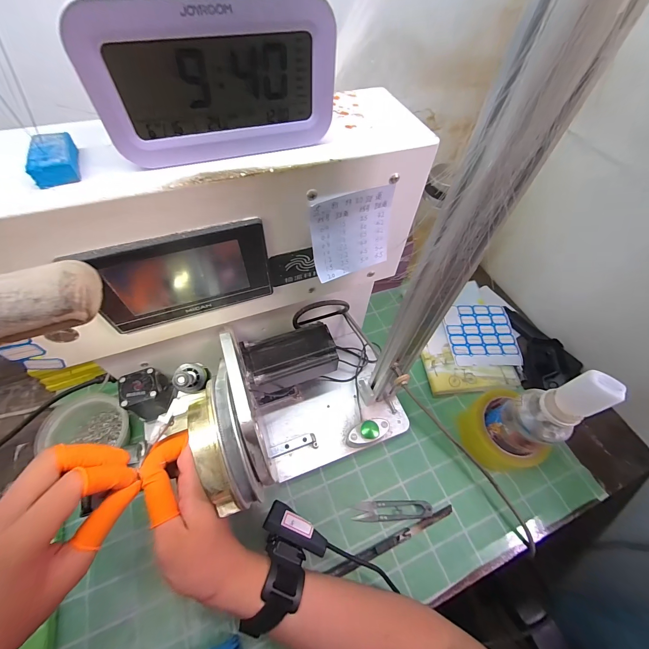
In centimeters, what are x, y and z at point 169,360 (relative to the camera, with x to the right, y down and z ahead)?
(-19.6, 4.6, 38.9)

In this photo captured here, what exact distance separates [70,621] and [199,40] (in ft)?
1.736

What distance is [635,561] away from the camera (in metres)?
0.492

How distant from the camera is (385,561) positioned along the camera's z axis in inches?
14.30

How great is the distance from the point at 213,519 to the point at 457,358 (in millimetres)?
409

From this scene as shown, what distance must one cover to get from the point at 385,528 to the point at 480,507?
12.8cm

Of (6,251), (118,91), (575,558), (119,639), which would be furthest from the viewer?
(575,558)

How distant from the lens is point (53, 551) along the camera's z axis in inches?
8.60

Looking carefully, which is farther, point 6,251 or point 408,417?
point 408,417

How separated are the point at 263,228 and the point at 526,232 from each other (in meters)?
0.495

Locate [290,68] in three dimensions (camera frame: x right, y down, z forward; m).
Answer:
(-0.020, -0.151, 0.181)

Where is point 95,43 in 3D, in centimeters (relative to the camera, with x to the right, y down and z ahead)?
(-10.8, -13.2, 14.5)

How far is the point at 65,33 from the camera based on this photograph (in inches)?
5.42

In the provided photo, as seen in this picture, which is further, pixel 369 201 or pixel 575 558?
pixel 575 558

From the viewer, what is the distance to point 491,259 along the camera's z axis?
1.939 ft

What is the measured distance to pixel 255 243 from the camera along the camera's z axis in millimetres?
237

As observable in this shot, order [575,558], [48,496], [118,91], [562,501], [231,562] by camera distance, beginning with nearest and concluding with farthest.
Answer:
[118,91]
[48,496]
[231,562]
[562,501]
[575,558]

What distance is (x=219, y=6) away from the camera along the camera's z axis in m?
0.149

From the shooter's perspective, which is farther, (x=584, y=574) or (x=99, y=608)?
(x=584, y=574)

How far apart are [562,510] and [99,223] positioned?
58.3 centimetres

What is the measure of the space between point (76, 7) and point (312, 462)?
0.427 metres

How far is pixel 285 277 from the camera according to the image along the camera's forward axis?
287 mm

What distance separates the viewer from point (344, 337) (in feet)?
1.662
